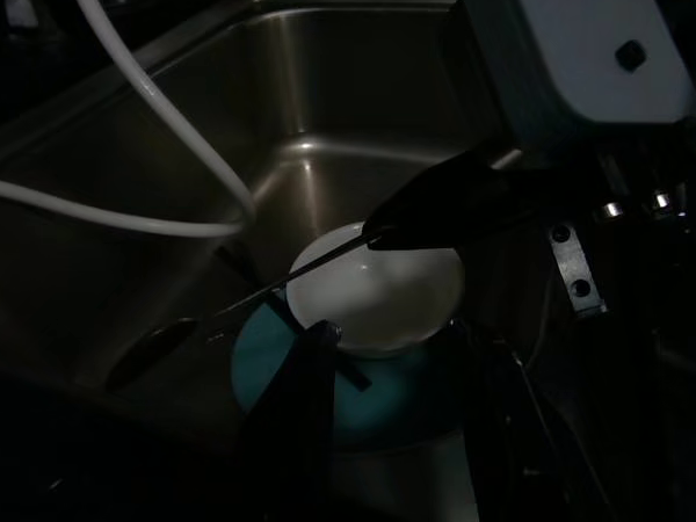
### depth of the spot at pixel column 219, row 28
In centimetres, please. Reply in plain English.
Looking through the camera, the spot at pixel column 219, row 28 is about 49.6 cm away.

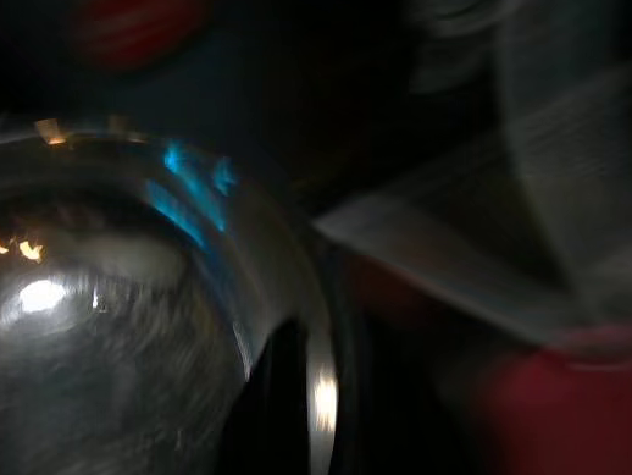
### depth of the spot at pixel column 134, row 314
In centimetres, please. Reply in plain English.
Looking through the camera, the spot at pixel column 134, row 314 is about 13.8 cm away.

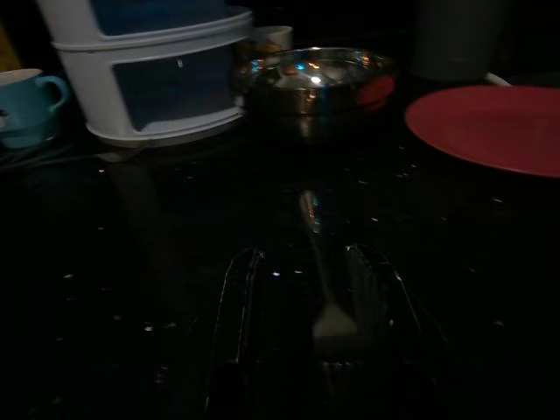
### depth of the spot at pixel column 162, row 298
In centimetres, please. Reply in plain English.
Looking through the camera, the spot at pixel column 162, row 298 is about 22.2 cm away.

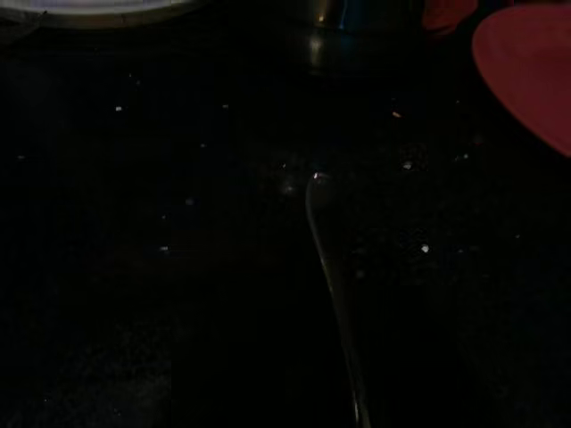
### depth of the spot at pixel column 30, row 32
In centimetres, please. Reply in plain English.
Looking through the camera, the spot at pixel column 30, row 32 is about 25.0 cm away.

